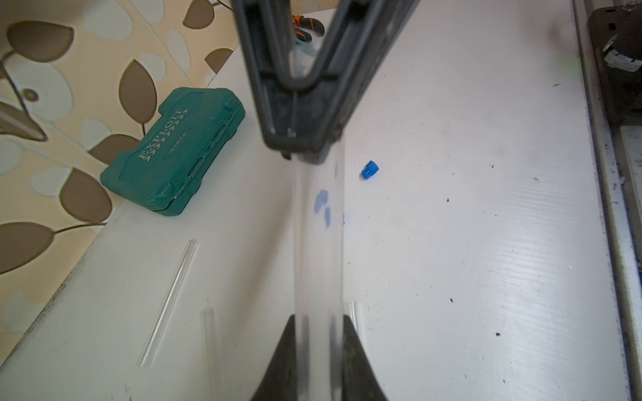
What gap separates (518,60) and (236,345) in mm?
520

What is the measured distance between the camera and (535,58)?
0.318 metres

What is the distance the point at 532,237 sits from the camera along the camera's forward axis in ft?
0.723

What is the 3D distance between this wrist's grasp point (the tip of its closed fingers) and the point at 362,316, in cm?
15.6

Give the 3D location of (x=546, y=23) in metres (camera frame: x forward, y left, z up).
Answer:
(0.342, -0.346, 0.253)

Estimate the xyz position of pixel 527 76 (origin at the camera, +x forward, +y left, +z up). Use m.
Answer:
(0.309, -0.286, 0.161)

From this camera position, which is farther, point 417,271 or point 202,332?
point 202,332

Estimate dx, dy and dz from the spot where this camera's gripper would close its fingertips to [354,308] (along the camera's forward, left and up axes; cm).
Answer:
(14.1, -3.6, -5.7)

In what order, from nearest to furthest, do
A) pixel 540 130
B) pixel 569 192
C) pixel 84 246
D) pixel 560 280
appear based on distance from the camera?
pixel 560 280, pixel 569 192, pixel 540 130, pixel 84 246

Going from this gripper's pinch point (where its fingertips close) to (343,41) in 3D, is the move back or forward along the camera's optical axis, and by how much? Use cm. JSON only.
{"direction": "back", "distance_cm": 3.7}

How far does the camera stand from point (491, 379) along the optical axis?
183mm

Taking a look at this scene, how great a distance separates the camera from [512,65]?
0.324m

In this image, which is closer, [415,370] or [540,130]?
[415,370]

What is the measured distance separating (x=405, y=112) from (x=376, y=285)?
244mm

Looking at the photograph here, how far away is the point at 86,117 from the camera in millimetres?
413

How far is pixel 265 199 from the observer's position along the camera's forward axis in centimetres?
34.2

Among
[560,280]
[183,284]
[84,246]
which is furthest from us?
[84,246]

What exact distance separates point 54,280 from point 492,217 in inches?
27.36

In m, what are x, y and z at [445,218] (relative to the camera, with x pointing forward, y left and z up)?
(0.252, -0.141, -0.019)

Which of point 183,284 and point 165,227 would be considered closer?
point 183,284

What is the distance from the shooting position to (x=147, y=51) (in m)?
0.480

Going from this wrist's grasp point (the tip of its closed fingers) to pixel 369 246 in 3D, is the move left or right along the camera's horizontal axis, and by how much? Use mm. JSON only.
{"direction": "right", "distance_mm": 58}

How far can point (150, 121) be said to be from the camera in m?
0.504

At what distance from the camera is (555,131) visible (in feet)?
0.859

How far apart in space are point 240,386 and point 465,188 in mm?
321

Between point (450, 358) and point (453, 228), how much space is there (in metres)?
0.117

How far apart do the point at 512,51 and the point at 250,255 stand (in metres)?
0.476
